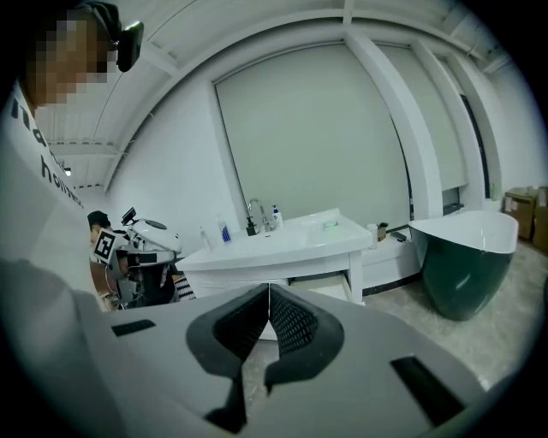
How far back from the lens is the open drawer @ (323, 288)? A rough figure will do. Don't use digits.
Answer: five hundred thirty-six millimetres
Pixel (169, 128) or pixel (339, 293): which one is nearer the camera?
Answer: pixel (339, 293)
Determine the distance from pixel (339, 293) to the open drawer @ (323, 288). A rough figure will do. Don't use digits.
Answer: seventy-eight millimetres
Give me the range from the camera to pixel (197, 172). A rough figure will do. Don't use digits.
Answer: one thousand seventy-two millimetres
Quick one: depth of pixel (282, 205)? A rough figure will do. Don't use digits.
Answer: one thousand one hundred thirty-seven millimetres
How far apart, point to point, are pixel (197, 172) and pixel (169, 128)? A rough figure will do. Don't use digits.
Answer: eight hundred five millimetres
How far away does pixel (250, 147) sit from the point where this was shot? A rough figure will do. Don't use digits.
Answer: one thousand ninety-one millimetres
